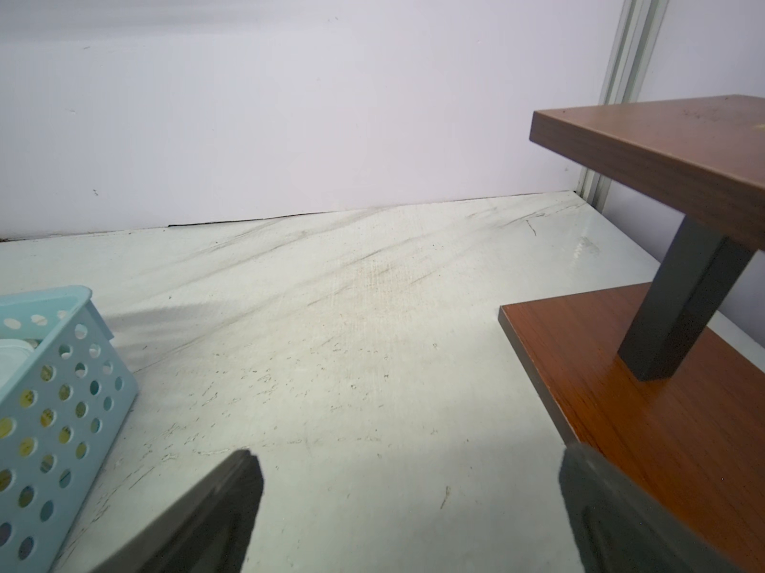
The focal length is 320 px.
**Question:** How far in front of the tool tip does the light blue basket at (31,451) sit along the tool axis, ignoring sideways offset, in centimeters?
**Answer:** roughly 4.1 centimeters

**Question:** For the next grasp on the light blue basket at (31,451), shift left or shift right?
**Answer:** left

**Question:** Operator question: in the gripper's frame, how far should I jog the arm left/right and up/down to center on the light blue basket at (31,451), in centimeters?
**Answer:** 18.3 centimeters to the left and 5.1 centimeters down

